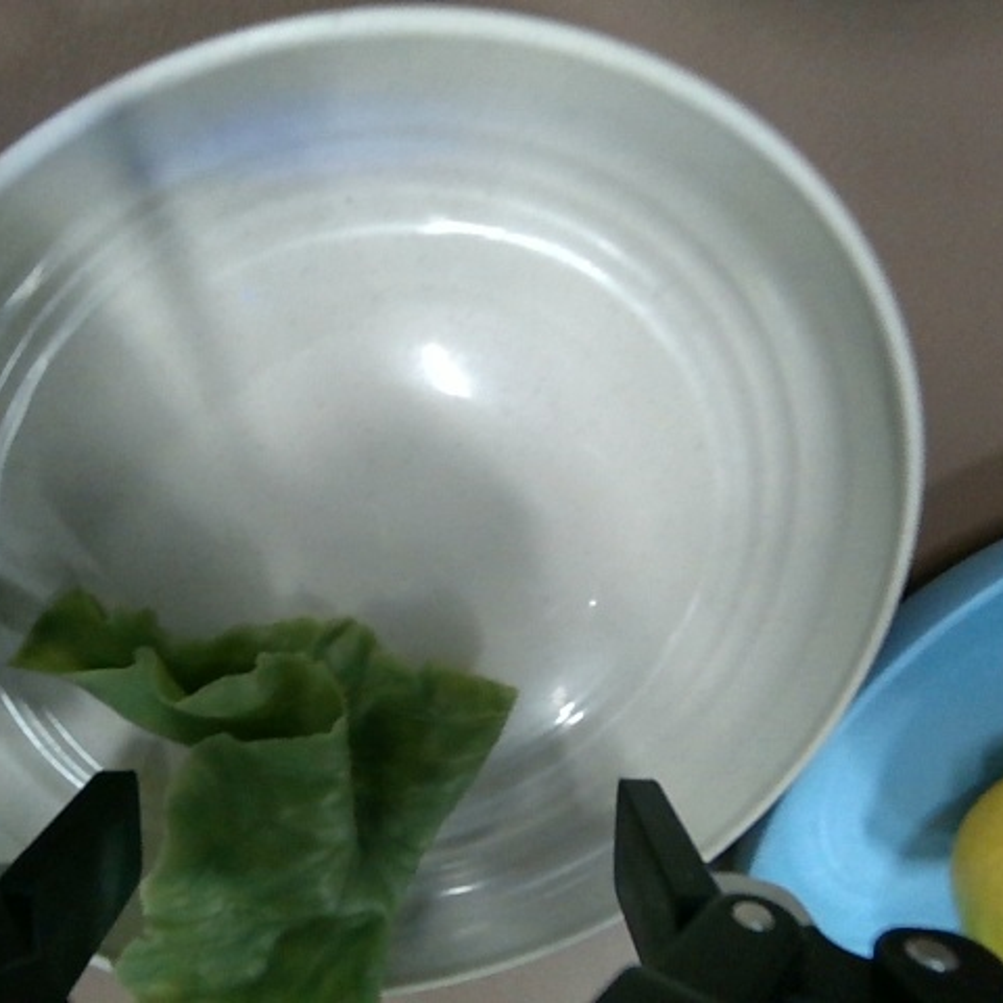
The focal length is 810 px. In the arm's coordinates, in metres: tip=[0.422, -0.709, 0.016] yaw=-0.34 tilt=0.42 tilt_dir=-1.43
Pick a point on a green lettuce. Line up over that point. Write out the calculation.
Green lettuce: at (301, 838)
Going straight down, the gripper lands at: (371, 778)
Error right in the image: about -0.016 m
Error up in the image: about -0.002 m
Image right, in the arm's axes = (cos(yaw), sin(yaw)) = (cos(-0.34), sin(-0.34)) = (0.943, -0.333)
Image up, in the arm's axes = (-sin(yaw), cos(yaw)) = (0.333, 0.943)
Move = error right * image right + error up * image up = -0.016 * (0.943, -0.333) + (-0.002) * (0.333, 0.943) = (-0.016, 0.003) m
Goal = tip + move = (0.422, -0.709) + (-0.016, 0.003) = (0.406, -0.706) m
Length of the move = sqrt((-0.016)^2 + 0.003^2) = 0.016 m
Lined up already (within 0.02 m)? 0.016 < 0.02, so yes
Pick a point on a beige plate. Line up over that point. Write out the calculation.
Beige plate: at (385, 314)
Going straight down, the gripper lands at: (371, 778)
Error right in the image: about 0.009 m
Error up in the image: about 0.097 m
Image right, in the arm's axes = (cos(yaw), sin(yaw)) = (cos(-0.34), sin(-0.34)) = (0.943, -0.333)
Image up, in the arm's axes = (-sin(yaw), cos(yaw)) = (0.333, 0.943)
Move = error right * image right + error up * image up = 0.009 * (0.943, -0.333) + 0.097 * (0.333, 0.943) = (0.041, 0.088) m
Goal = tip + move = (0.422, -0.709) + (0.041, 0.088) = (0.463, -0.621) m
Length of the move = sqrt(0.041^2 + 0.088^2) = 0.097 m
Lined up already (within 0.02 m)? 0.097 >= 0.02, so no
